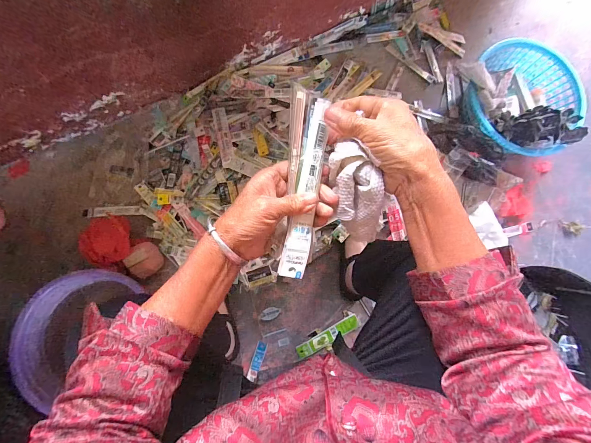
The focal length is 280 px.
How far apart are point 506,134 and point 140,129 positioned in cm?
96.4

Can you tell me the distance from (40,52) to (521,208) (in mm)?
1190

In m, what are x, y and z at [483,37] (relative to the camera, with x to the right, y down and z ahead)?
(0.604, -0.592, 0.900)

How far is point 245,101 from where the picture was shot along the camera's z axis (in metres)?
0.761

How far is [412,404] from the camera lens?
0.216 metres

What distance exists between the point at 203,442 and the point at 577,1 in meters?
2.136

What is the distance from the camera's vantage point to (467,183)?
0.747m

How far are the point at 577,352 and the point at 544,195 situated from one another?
42.3 cm

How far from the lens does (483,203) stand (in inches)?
29.41

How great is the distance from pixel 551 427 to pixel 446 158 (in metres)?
0.702

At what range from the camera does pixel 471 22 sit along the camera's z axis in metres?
0.931

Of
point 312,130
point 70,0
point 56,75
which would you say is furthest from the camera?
point 56,75

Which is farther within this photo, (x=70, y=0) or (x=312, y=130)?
(x=70, y=0)

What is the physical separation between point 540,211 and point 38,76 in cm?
128.7

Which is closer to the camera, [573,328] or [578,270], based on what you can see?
[573,328]

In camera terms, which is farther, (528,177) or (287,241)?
(528,177)

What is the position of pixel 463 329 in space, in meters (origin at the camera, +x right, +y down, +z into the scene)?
(0.156, 0.100, 0.260)

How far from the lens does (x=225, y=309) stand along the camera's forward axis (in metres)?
0.667

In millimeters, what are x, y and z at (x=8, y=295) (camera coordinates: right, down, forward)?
(-730, 188, 713)

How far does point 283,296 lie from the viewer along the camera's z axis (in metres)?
0.731

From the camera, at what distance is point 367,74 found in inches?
33.06

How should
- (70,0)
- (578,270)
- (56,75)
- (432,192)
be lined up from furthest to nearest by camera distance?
(578,270) > (56,75) > (70,0) > (432,192)

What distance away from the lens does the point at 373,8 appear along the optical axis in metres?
0.837
